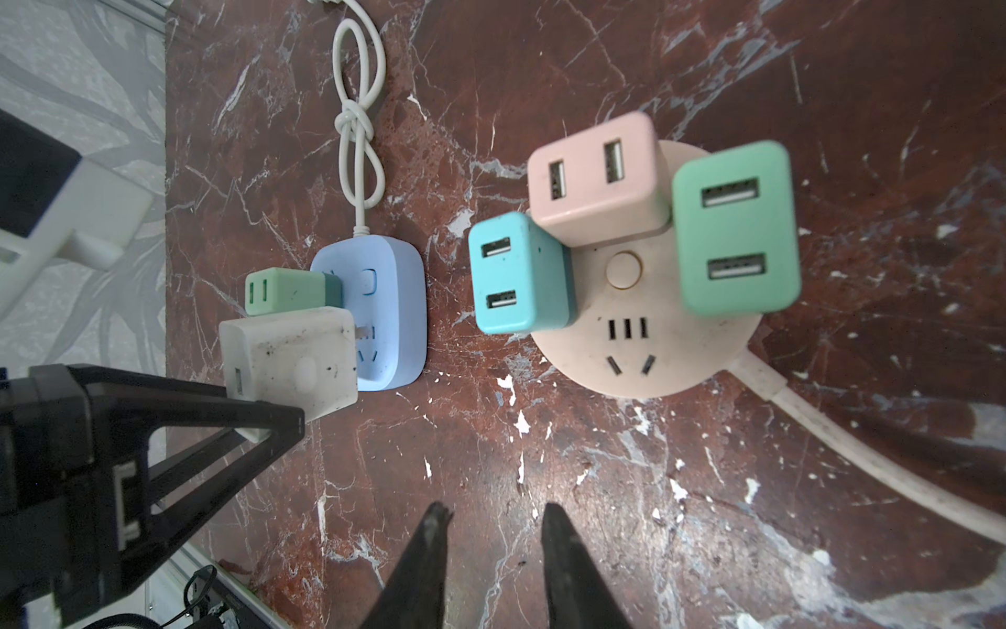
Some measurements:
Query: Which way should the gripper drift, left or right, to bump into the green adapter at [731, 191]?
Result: Right
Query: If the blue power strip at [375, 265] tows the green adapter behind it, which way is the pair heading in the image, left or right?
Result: Left
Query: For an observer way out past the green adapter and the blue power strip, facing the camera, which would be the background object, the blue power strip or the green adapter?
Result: The green adapter
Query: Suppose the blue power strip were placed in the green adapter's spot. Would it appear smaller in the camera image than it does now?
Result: No
